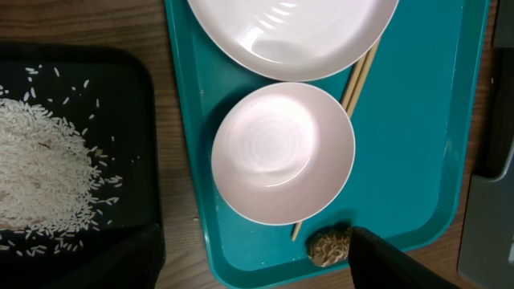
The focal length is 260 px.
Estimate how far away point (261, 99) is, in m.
0.221
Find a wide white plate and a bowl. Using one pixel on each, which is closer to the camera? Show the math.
Wide white plate: at (295, 39), depth ≈ 22.7 cm
Bowl: at (283, 157), depth ≈ 25.0 cm
Depths: 22.7 < 25.0
Answer: wide white plate
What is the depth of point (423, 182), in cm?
31.2
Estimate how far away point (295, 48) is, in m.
0.228
